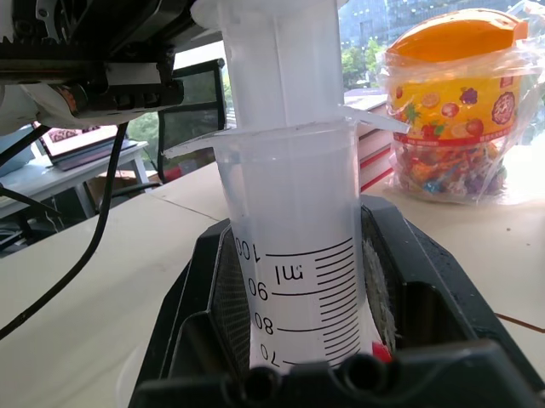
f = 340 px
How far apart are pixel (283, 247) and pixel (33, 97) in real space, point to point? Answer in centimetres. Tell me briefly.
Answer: 18.0 centimetres
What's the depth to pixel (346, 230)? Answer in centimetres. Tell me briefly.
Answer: 8.2 centimetres.
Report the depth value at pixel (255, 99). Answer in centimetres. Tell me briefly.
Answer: Looks like 7.7 centimetres.
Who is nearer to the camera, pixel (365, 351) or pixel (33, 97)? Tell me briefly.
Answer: Pixel (365, 351), I think.
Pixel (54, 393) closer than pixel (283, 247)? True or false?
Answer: false
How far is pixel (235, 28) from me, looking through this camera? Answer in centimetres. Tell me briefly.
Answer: The camera is 7.3 centimetres from pixel (235, 28).
